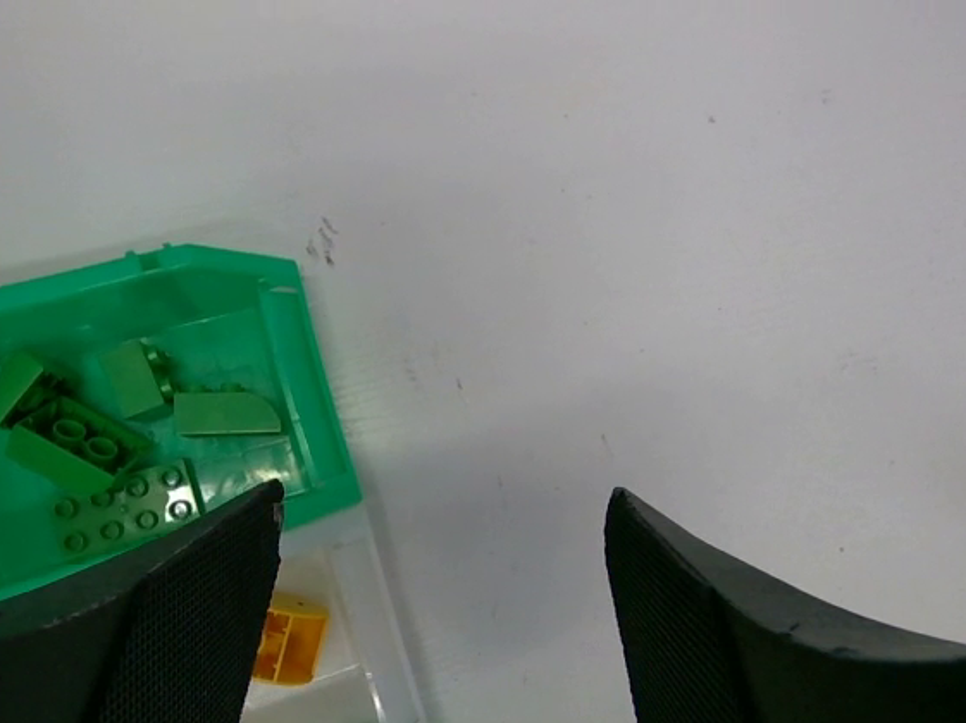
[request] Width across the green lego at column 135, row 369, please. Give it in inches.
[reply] 0.9
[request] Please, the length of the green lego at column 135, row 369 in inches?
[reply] 1.4
